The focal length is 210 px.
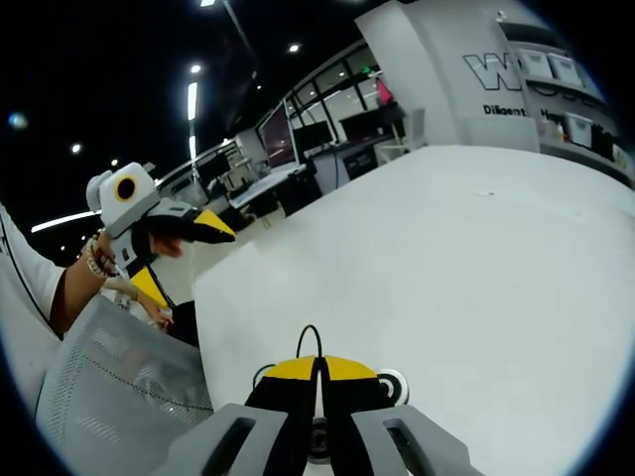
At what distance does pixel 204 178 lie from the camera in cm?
307.4

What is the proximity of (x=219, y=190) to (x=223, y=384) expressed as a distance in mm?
3870

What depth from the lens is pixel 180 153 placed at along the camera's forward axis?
380.2 centimetres

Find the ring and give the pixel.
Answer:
(310, 325)

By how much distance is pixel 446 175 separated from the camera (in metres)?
0.478

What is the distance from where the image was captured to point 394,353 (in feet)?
0.559

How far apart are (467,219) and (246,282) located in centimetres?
41.9

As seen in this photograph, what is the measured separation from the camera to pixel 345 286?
27.7 centimetres

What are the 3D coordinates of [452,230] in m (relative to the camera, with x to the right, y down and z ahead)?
(0.208, -0.032, 0.282)

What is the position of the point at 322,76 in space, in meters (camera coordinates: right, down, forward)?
(0.048, -3.399, 3.044)

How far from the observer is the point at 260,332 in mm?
256

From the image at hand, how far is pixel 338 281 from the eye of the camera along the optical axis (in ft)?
0.950

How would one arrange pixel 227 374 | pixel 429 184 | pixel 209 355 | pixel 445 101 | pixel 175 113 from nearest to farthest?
pixel 227 374 < pixel 209 355 < pixel 429 184 < pixel 445 101 < pixel 175 113

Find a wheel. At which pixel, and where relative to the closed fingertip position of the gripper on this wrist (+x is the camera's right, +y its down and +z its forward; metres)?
(394,385), offset (0.052, 0.039, 0.002)

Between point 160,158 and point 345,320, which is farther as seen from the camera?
point 160,158

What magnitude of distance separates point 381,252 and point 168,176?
5721 mm

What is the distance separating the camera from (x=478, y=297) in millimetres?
174

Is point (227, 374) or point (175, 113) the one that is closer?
point (227, 374)

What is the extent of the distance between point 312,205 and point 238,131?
5.120 m
